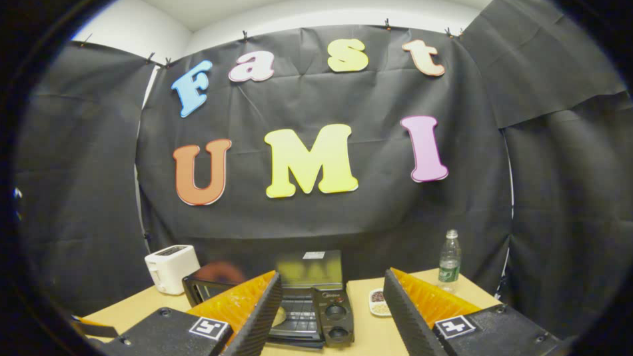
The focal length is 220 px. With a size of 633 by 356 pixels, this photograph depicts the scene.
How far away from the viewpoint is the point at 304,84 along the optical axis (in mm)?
884

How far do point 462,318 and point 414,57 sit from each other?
1150 mm

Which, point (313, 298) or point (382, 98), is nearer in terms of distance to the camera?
point (313, 298)

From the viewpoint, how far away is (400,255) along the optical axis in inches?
28.73

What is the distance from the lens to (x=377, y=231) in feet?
2.475

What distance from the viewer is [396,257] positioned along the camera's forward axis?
2.397 ft

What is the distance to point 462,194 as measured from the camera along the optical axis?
2.374ft

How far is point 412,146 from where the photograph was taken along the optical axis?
2.540ft

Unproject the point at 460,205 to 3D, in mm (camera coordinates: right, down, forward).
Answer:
(583, 121, 719)

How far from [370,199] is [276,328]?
23.19 inches

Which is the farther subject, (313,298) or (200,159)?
(200,159)

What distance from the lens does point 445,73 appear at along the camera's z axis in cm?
78.0

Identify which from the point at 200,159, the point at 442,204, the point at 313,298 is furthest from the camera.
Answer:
the point at 200,159

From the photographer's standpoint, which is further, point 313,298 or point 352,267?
point 352,267

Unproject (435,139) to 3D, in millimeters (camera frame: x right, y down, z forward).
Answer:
(481, -185, 761)

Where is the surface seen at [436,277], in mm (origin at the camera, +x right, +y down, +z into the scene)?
(397, 372, 552)

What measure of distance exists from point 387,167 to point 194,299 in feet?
2.561

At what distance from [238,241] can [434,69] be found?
1.250 meters

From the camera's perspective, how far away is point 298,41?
917mm

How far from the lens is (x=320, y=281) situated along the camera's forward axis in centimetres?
34.1

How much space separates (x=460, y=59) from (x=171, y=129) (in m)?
1.523

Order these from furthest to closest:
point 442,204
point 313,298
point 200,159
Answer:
point 200,159, point 442,204, point 313,298

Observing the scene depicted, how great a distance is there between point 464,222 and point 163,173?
52.65 inches
